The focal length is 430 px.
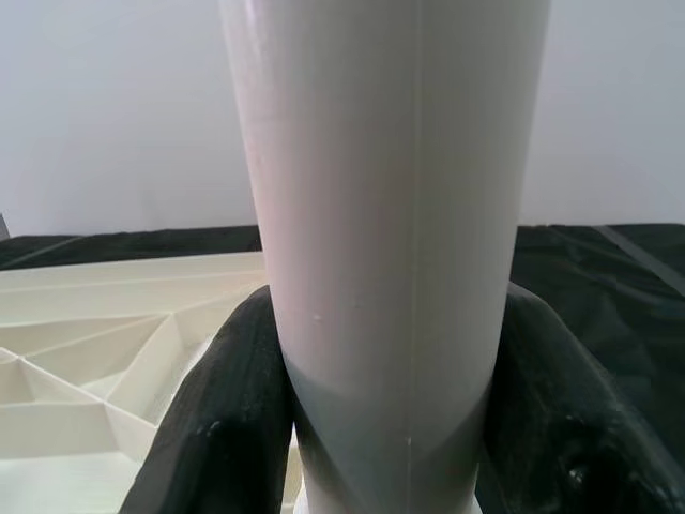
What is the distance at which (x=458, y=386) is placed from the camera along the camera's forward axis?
60 mm

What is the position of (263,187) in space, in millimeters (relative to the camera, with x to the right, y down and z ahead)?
(-10, -9, 57)

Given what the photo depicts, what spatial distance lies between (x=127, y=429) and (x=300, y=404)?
19.5 cm

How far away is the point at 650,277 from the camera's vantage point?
399 millimetres

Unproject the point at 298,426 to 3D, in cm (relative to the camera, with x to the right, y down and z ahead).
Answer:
(-0.7, 2.8, 7.0)

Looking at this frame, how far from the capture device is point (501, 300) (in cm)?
6.1

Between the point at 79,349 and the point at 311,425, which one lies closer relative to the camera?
the point at 311,425

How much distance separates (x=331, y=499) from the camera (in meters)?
0.07

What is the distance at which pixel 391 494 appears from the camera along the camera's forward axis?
0.07 meters

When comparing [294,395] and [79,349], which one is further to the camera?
[79,349]

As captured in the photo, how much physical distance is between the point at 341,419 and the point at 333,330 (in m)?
0.01

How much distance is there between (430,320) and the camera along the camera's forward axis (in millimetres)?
55

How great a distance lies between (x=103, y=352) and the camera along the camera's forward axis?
29.4cm

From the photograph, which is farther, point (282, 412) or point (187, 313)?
point (187, 313)

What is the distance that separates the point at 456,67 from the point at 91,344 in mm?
314

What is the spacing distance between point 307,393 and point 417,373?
0.02 m

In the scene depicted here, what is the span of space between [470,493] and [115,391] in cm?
23.0

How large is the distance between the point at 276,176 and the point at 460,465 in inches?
2.10

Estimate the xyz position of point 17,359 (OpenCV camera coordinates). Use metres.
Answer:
(-0.206, 0.068, 0.275)

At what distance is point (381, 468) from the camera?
0.07 metres

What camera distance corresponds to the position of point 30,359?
0.909ft
